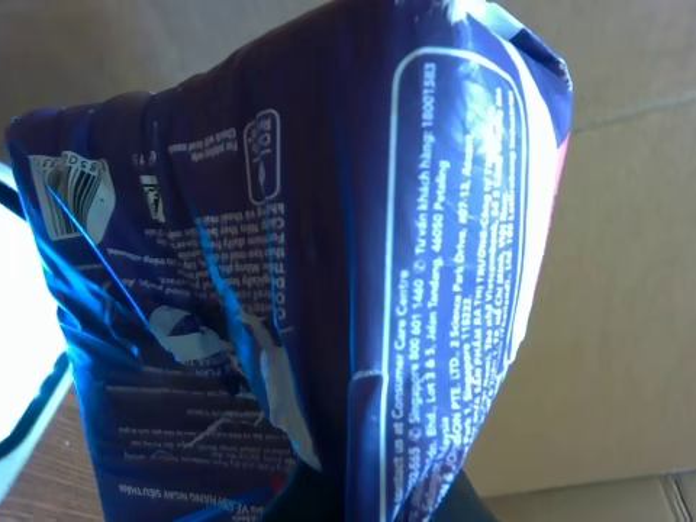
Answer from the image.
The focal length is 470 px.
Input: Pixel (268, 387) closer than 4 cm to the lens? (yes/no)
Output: no
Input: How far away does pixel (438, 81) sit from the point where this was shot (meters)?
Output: approximately 0.062 m
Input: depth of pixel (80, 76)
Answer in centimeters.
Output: approximately 23.0 cm
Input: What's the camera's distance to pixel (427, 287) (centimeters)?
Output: approximately 6.6 cm
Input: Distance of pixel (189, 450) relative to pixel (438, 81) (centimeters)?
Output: approximately 9.8 cm
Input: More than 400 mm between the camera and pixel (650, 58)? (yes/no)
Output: no
